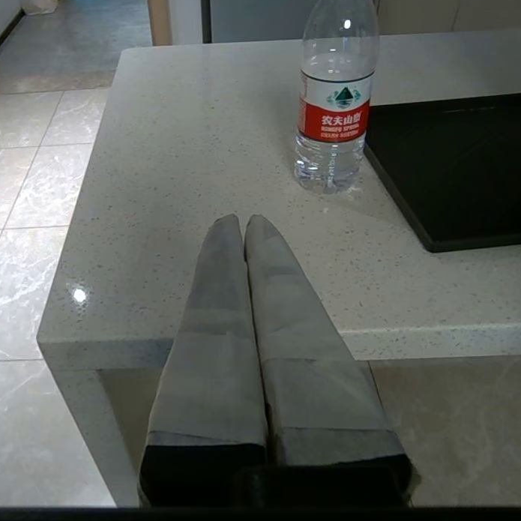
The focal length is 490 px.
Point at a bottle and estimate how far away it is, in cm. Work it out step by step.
Position in the image: (341, 34)
Opposite edges: (301, 84), (370, 89)
Apparent size = √((370 - 301)² + (89 - 84)²) = 69 px
Actual size ≈ 6.1 cm
Distance from the camera = focal length · actual size / apparent size = 490 · 6.1 / 69 = 43.3 cm
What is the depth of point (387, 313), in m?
0.385
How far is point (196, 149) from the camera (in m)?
0.583
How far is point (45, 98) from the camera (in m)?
2.985
